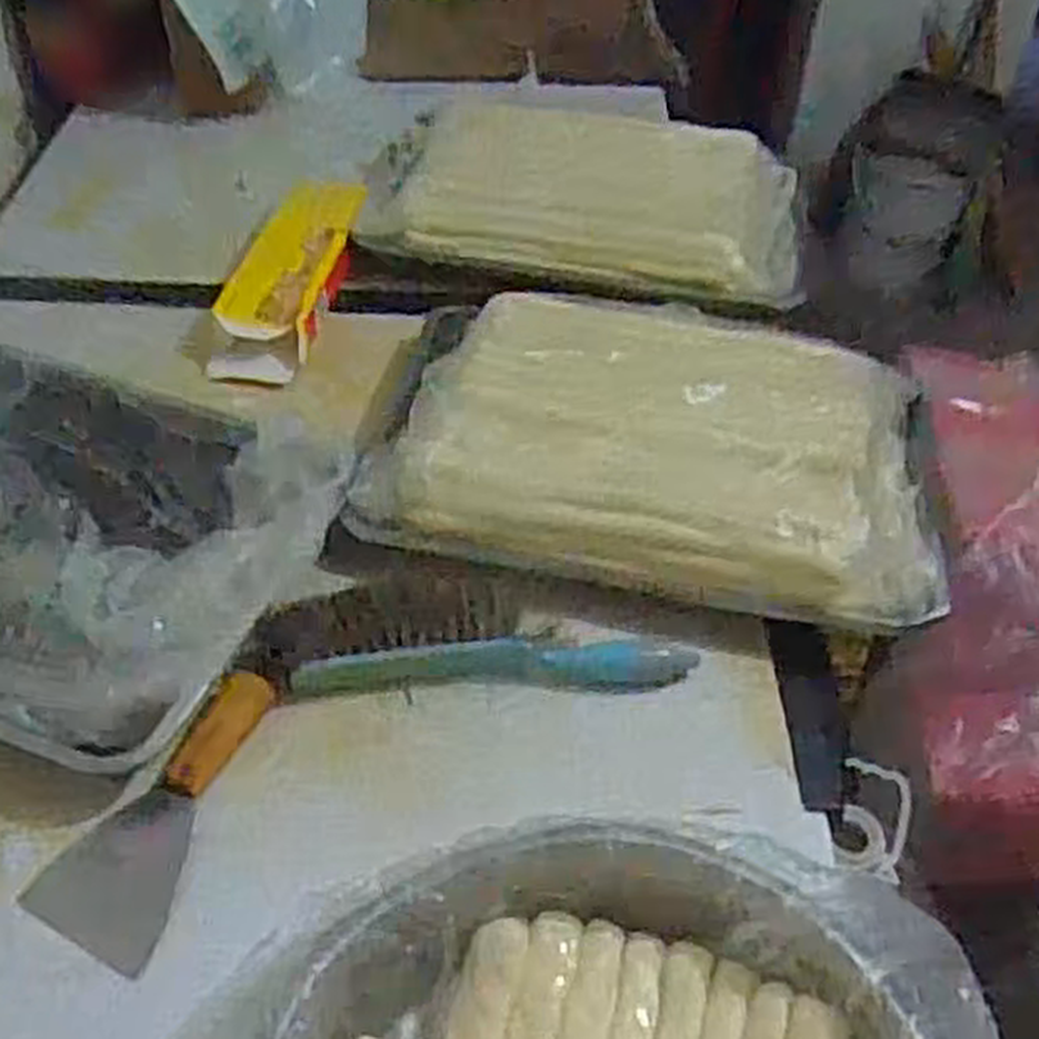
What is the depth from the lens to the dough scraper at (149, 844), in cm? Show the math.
Edge pixels: (259, 674), (75, 945)
Real size across the line of sight ≈ 21.9 cm
Size in pixels = √((259 − 75)² + (945 − 674)²) = 328 px
Focal length ≈ 1110 px
Depth = focal length × real size / size in pixels = 1110 × 21.9 / 328 = 74.1 cm
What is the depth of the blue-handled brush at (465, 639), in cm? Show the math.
Edge pixels: (231, 663), (696, 651)
Real size across the line of sight ≈ 35.6 cm
Size in pixels = √((696 − 231)² + (663 − 651)²) = 465 px
Depth = focal length × real size / size in pixels = 1110 × 35.6 / 465 = 85.0 cm
